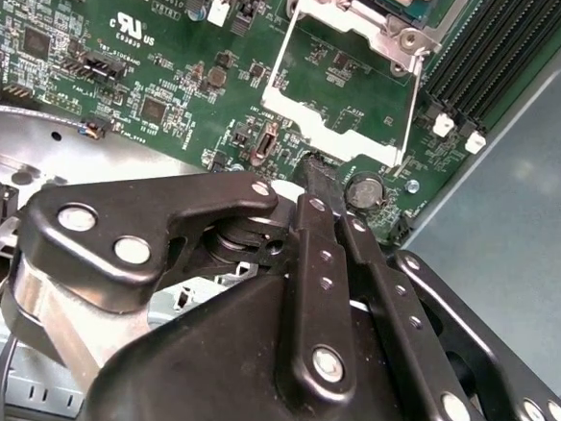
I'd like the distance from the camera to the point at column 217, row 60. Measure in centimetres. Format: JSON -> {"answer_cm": 18.1}
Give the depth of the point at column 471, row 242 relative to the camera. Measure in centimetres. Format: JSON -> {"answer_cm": 18.8}
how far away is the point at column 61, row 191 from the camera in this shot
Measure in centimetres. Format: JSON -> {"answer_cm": 7.6}
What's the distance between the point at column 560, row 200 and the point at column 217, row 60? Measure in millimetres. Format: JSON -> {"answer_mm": 161}
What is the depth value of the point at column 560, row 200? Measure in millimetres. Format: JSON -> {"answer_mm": 151}
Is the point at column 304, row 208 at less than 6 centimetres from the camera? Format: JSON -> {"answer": false}
